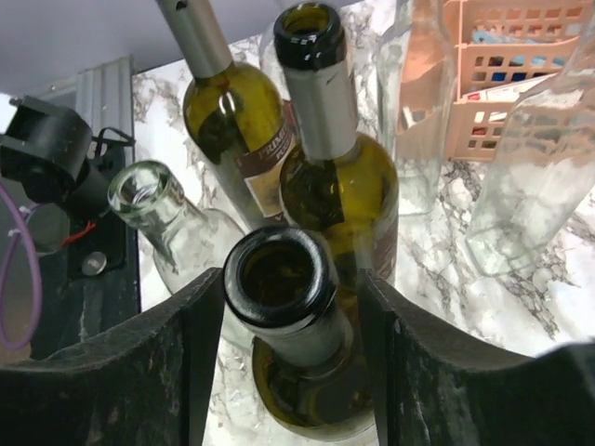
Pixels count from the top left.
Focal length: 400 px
For this image, determine the depth of point x=191, y=167.
53 centimeters
If I'm looking through this camera, how far away is point x=78, y=295?
46 centimeters
Checking: how far is point x=49, y=242 from my camera right now?
50 centimeters
Quick one: depth of point x=300, y=136?
20 centimeters
Compute the depth of point x=52, y=269 in camera coordinates.
48 centimeters
What distance is point x=344, y=402 from the camera at?
17 centimeters
